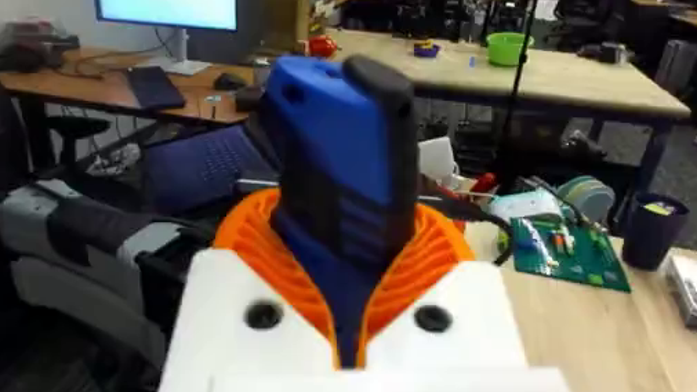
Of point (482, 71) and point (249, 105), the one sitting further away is point (482, 71).
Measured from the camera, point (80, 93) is 1.62 m away.
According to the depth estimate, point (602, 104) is 2.01 m from the camera.
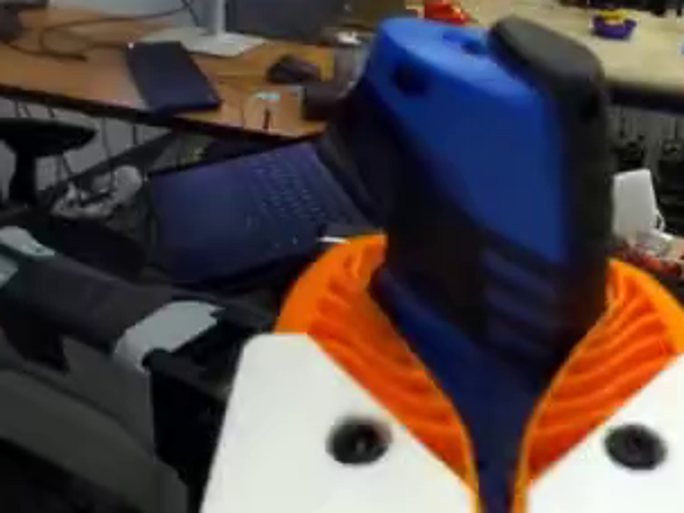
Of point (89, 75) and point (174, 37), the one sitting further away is point (174, 37).
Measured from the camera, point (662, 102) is 2.00 m away.
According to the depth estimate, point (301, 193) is 1.12 m from the camera.
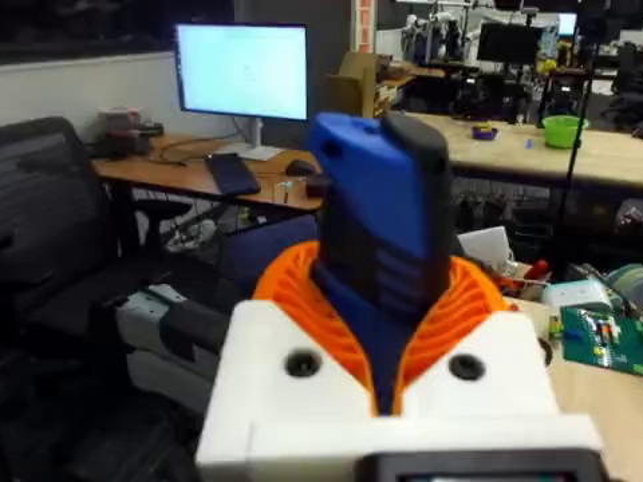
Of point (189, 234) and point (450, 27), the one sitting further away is point (450, 27).
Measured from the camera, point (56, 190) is 1.79 m away.
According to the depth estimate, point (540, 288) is 1.04 m from the camera.
